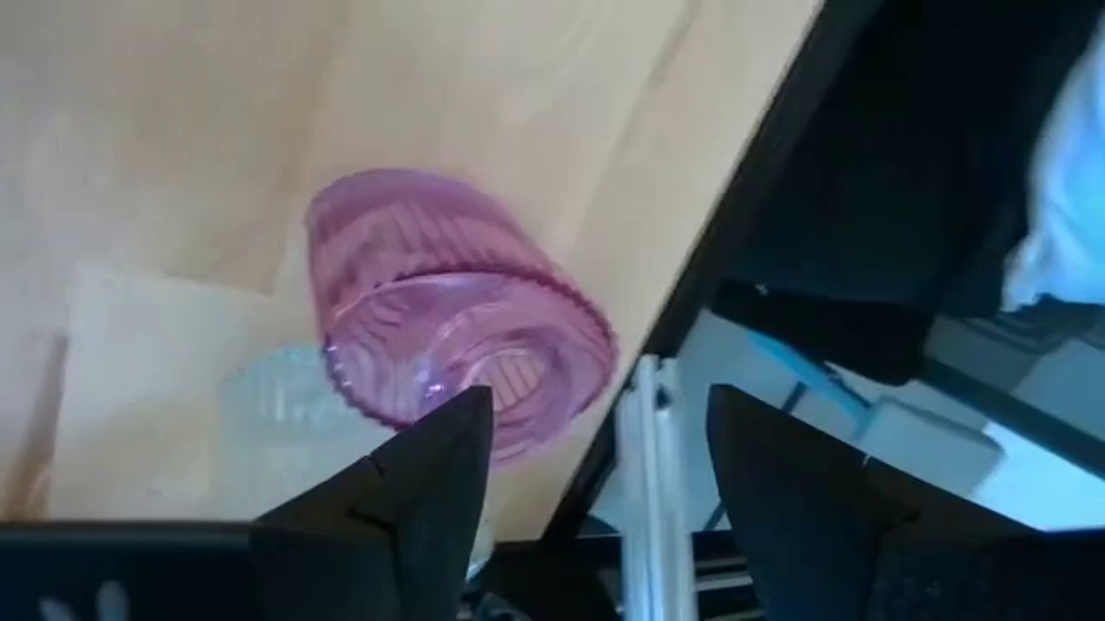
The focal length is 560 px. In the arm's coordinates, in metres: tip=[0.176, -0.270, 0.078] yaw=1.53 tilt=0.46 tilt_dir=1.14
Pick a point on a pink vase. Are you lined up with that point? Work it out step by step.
Pink vase: at (460, 319)
Where the gripper would land: (558, 353)
Gap right in the image ≈ -0.022 m
Gap up in the image ≈ 0.012 m
Image right, in the arm's axes = (cos(yaw), sin(yaw)) = (cos(1.53), sin(1.53)) = (0.041, 0.999)
Image up, in the arm's axes = (-sin(yaw), cos(yaw)) = (-0.999, 0.041)
Move = gap right × image right + gap up × image up = -0.022 × (0.041, 0.999) + 0.012 × (-0.999, 0.041) = (-0.013, -0.021) m
Target = tip + move = (0.176, -0.270) + (-0.013, -0.021) = (0.163, -0.291) m
Distance to move = √((-0.013)² + (-0.021)²) = 0.025 m
Lined up (within 0.02 m)? 0.025 ≥ 0.02, so no
